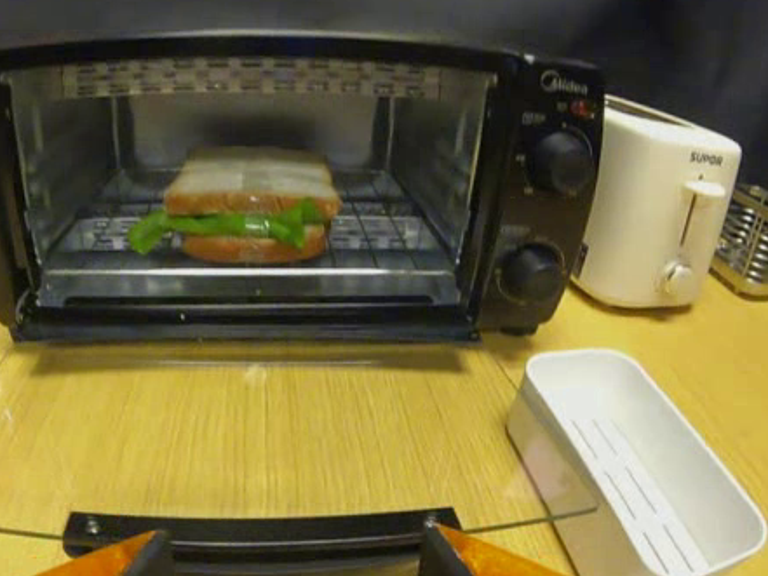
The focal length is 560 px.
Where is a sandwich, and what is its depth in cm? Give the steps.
Location: (249, 204)
Edge pixels: (164, 202), (338, 209)
Size in the image = √((338 - 164)² + (209 - 202)²) = 174 px
Physical size ≈ 10.2 cm
Distance = focal length × physical size / size in the image = 560 × 10.2 / 174 = 32.8 cm
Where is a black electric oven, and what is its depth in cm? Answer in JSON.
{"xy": [450, 131], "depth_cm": 30.2}
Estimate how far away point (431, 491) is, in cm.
23.6
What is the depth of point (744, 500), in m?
0.160
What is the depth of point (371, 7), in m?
0.569
